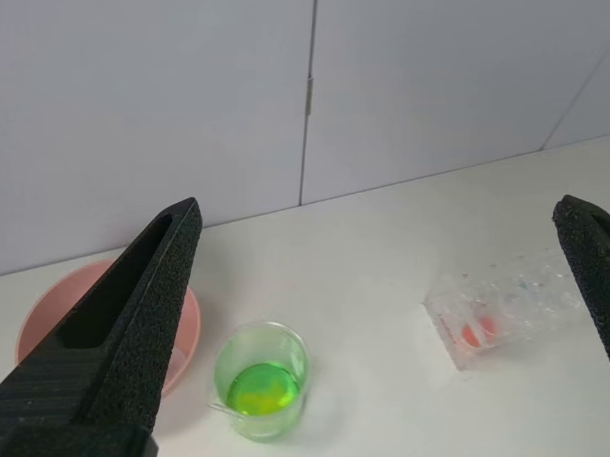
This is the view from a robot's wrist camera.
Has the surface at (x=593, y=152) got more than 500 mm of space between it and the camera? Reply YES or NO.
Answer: YES
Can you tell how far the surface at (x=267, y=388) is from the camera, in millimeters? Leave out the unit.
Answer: 455
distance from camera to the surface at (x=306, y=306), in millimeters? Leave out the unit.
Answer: 515
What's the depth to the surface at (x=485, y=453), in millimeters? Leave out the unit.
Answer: 434
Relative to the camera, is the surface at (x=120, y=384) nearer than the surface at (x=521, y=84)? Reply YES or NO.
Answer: YES
